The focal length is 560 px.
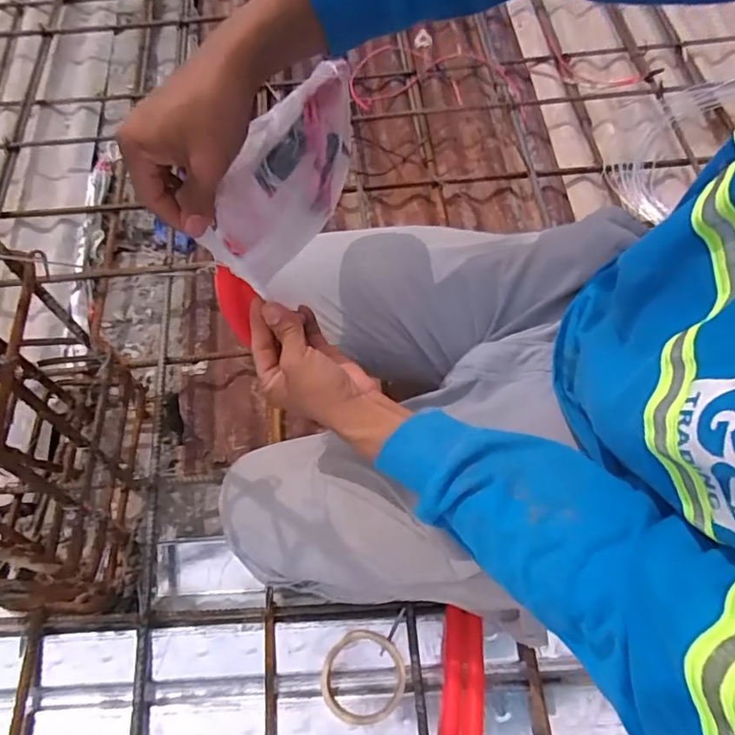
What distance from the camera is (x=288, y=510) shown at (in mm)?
525

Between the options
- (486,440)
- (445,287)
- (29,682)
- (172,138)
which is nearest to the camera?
(172,138)

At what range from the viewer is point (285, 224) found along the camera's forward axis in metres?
0.431

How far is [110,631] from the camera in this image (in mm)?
618

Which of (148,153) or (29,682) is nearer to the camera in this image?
(148,153)

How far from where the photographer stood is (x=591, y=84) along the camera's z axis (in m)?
1.075

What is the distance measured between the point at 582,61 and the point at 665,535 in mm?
1059

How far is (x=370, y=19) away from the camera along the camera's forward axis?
1.212 ft

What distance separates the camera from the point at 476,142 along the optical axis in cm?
105.1

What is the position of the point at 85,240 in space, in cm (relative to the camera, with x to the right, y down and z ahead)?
(-47.5, -21.3, 93.0)

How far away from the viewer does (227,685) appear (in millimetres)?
598

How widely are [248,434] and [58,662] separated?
13.42 inches

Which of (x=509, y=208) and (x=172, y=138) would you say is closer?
(x=172, y=138)

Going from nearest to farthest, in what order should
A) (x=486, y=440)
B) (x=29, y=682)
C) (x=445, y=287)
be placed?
(x=486, y=440) < (x=445, y=287) < (x=29, y=682)

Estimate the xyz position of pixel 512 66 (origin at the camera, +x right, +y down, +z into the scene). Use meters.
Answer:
(0.281, -0.583, 1.106)

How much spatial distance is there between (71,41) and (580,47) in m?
1.045

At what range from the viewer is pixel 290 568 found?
21.12 inches

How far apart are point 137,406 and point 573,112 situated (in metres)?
0.900

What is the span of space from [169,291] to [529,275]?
2.062 feet

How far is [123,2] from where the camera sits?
128.7 centimetres

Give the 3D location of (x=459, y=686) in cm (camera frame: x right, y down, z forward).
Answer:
(9.9, 34.7, 59.7)

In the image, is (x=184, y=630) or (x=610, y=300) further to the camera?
(x=184, y=630)

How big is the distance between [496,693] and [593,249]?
474mm
